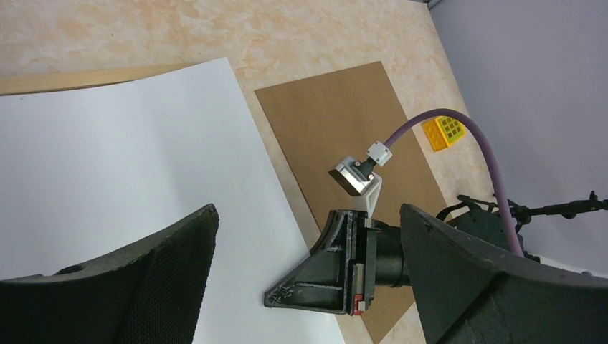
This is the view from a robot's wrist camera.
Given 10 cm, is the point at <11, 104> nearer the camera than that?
no
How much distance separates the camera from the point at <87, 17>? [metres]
0.340 m
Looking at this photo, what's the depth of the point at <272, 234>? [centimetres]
39.7 cm
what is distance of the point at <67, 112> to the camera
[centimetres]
30.7 cm
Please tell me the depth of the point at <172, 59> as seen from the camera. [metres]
0.382 m
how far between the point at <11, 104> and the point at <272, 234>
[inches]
11.5 in
